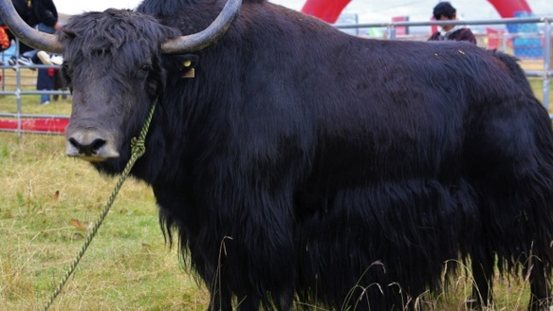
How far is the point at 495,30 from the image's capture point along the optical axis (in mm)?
37606

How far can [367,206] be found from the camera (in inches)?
177

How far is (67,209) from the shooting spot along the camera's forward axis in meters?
6.96

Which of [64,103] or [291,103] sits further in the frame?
[64,103]

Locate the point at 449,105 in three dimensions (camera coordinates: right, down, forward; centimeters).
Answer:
(101, -29, 471)

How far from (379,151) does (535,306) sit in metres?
1.47

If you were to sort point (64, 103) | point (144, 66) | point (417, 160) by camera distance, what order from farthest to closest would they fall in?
point (64, 103), point (417, 160), point (144, 66)

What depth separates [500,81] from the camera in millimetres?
4844

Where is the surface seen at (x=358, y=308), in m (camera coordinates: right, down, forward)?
(0.46, 0.86, 4.53)

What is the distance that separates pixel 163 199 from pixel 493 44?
1100 inches

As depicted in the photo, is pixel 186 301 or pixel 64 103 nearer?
pixel 186 301

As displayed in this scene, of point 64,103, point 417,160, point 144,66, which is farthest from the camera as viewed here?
point 64,103

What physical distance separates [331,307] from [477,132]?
1.34 metres

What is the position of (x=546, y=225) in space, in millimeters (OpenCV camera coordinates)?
(1624, 419, 4856)

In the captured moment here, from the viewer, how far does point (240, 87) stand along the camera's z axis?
418cm

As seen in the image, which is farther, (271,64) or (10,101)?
(10,101)

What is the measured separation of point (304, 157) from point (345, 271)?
689 mm

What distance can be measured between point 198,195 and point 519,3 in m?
15.8

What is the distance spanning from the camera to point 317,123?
4.37 metres

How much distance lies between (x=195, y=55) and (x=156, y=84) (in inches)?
10.0

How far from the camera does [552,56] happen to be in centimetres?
2550

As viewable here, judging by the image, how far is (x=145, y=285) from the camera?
5.24 meters

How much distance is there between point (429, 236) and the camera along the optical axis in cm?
462
